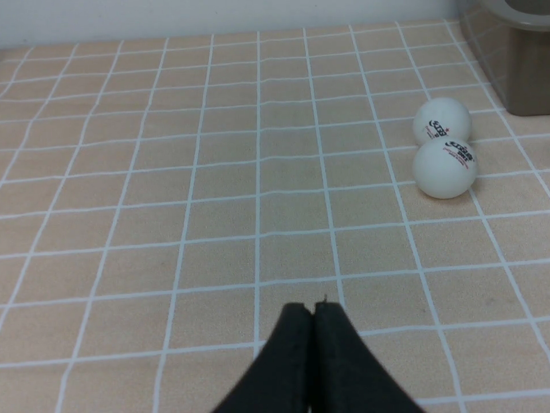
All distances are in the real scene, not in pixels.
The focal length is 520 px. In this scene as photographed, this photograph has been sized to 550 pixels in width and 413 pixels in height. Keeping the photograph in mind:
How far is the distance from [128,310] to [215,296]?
0.05 metres

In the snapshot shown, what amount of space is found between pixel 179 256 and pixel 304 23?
1.107ft

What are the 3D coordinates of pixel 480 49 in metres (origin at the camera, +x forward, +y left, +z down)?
(0.436, -0.176, -0.134)

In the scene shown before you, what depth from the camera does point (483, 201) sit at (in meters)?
0.33

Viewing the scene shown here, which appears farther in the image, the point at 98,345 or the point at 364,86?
the point at 364,86

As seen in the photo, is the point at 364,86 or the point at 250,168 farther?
the point at 364,86

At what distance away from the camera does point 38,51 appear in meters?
0.55

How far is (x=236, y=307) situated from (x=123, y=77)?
29.7 cm

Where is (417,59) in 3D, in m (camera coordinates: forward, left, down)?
(0.476, -0.133, -0.136)

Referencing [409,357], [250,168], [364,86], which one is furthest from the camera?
[364,86]

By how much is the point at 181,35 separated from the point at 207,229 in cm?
31.1

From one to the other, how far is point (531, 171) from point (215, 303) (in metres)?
0.23

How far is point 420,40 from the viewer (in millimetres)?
505

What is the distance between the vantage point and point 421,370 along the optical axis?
24.9 centimetres

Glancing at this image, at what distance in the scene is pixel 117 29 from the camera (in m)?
0.57

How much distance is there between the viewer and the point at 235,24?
559 mm

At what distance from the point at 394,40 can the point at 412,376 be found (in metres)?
0.36

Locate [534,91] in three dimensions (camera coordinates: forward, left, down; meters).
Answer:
(0.370, -0.189, -0.084)

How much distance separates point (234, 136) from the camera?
0.41 m

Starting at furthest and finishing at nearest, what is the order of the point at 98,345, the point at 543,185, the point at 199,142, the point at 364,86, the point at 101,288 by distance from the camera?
the point at 364,86 > the point at 199,142 > the point at 543,185 > the point at 101,288 > the point at 98,345

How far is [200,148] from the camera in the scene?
0.40m

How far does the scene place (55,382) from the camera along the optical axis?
26.5 cm
